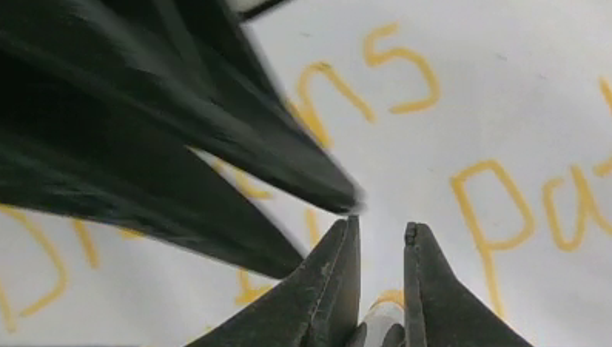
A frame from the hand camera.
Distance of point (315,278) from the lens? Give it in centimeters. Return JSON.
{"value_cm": 11.0}
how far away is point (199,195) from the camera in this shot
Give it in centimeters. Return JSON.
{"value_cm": 15.1}
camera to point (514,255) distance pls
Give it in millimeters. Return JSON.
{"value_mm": 283}
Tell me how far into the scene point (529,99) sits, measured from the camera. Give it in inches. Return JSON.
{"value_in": 10.7}
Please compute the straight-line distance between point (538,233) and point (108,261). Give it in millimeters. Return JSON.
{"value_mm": 193}
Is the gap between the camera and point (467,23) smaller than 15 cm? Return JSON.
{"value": false}
